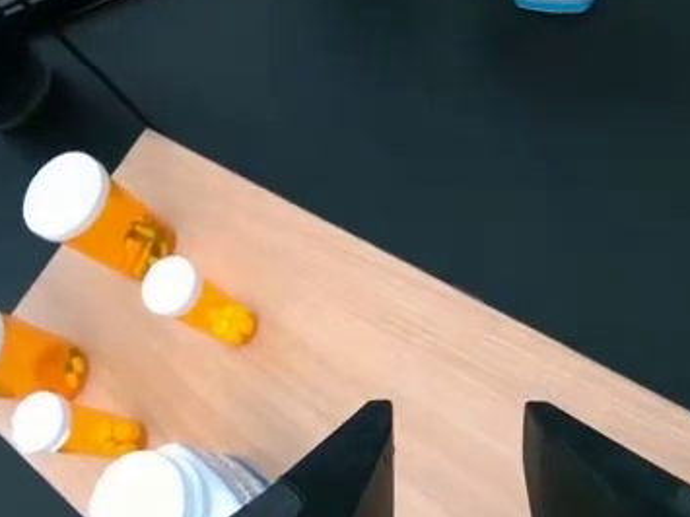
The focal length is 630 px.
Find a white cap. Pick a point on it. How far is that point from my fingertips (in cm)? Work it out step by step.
Where the fingertips would meet: pixel (454, 439), depth ≈ 11.0 cm
White cap: pixel (69, 189), depth ≈ 30.3 cm
Ahead = object depth − fingertip depth = 30.3 − 11.0 = 19.3 cm
Right of the fingertips ≈ -16.8 cm
Down from the fingertips ≈ -8.7 cm
Straight-line distance = √(ahead² + right² + down²) = √(19.3² + (-16.8)² + (-8.7)²) = 27.0 cm
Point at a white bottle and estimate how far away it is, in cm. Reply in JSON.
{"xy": [172, 488], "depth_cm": 21.9}
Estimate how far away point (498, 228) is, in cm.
35.2
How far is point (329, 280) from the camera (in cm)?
32.3
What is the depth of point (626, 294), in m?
0.318
